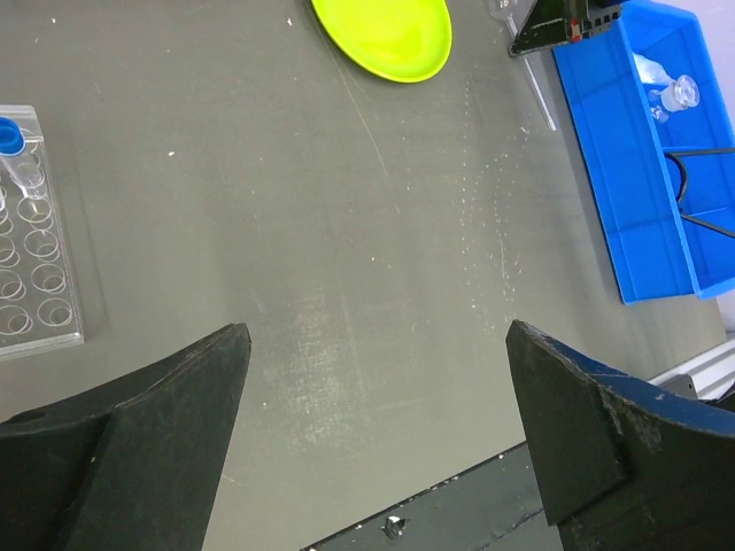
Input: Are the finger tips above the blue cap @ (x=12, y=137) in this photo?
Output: no
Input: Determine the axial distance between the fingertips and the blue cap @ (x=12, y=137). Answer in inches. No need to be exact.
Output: 4
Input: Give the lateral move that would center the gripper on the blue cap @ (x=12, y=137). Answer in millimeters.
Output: left: 162
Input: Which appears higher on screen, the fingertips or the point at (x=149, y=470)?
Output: the fingertips
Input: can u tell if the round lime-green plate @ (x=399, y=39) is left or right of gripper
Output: right
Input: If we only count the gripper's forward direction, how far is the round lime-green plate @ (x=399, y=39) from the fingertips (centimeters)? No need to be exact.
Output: 36
